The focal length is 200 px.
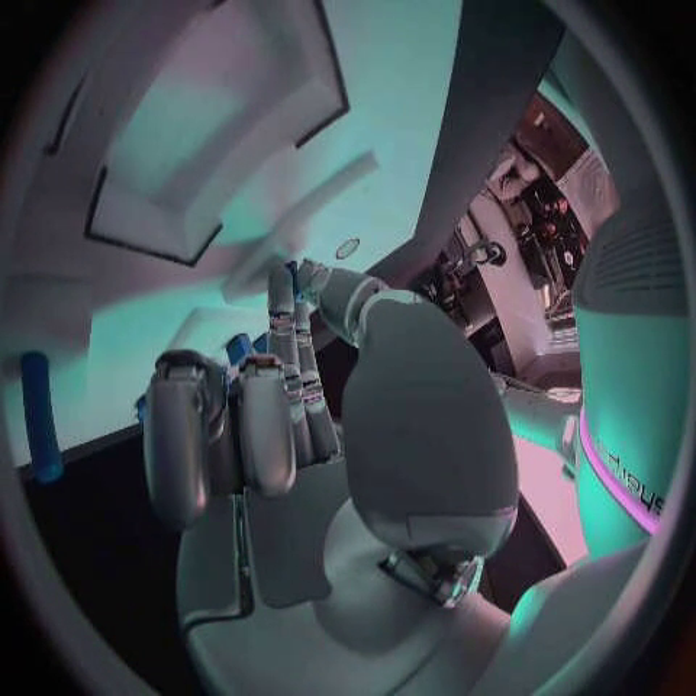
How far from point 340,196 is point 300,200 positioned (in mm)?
23

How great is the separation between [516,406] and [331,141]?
0.539 meters

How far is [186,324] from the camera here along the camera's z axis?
104 mm

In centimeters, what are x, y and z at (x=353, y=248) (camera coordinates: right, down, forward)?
(0.8, -6.7, 16.1)

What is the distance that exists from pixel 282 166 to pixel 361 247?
0.385 ft

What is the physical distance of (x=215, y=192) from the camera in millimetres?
43

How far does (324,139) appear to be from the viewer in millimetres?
62

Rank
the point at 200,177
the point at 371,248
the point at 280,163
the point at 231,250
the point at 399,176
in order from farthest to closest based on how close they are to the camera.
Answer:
the point at 371,248 > the point at 399,176 > the point at 231,250 > the point at 280,163 > the point at 200,177

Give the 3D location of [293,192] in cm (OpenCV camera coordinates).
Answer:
(-2.3, -5.7, 7.8)

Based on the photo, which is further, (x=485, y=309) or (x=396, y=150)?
(x=485, y=309)

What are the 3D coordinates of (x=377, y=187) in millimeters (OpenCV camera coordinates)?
(22, -82, 109)

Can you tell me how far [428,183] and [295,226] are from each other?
12.3 centimetres

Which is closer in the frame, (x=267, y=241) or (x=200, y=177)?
(x=200, y=177)

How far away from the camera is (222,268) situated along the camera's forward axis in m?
0.092

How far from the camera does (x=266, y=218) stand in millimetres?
83

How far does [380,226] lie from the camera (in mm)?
160

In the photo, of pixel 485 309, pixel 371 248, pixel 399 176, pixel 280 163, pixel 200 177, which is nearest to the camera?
pixel 200 177

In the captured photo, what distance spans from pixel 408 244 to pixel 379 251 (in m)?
0.072

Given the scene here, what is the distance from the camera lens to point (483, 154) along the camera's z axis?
0.418 ft

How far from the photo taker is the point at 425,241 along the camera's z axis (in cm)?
28.5

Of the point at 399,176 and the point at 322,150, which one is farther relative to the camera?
the point at 399,176

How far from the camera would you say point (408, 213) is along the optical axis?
0.547 feet

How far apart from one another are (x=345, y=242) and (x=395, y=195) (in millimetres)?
49
